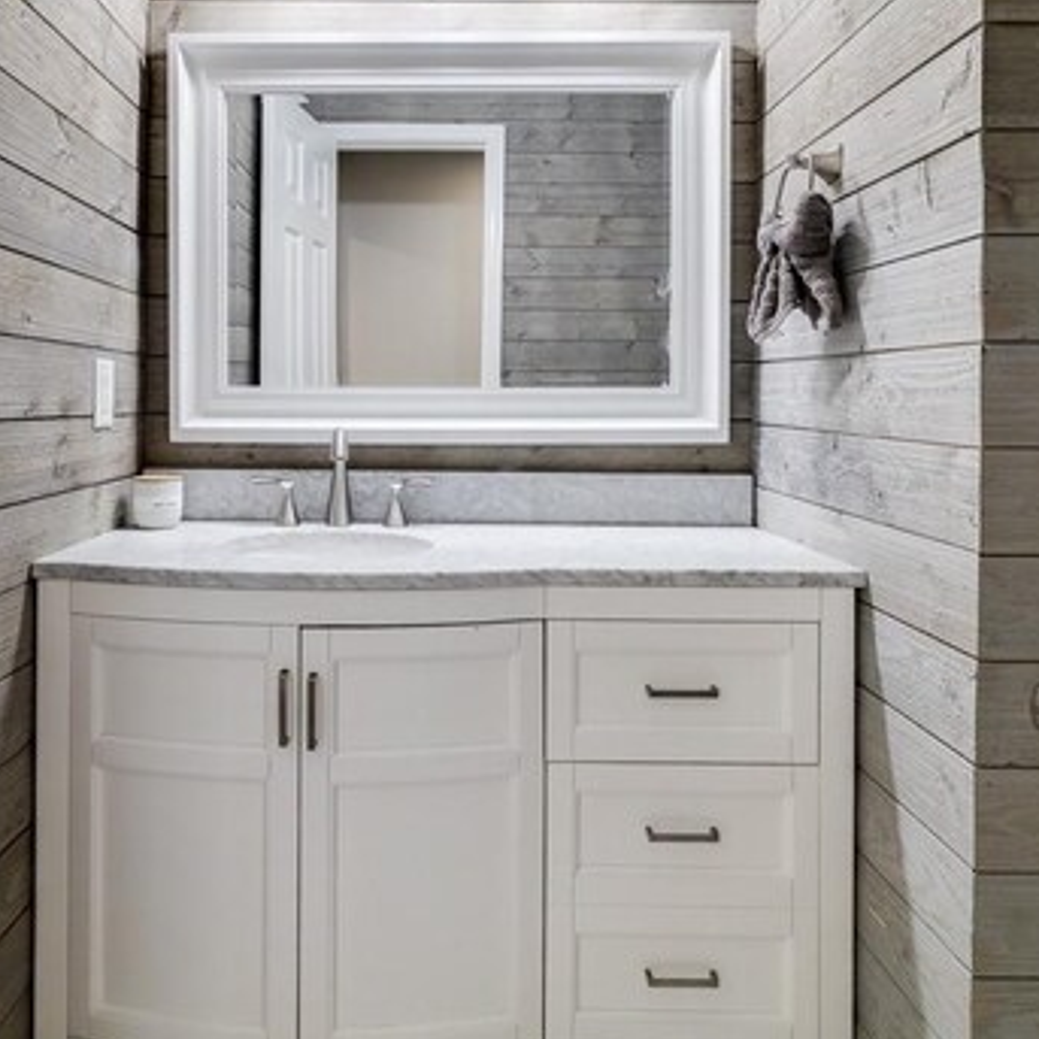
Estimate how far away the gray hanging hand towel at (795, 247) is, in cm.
151.1
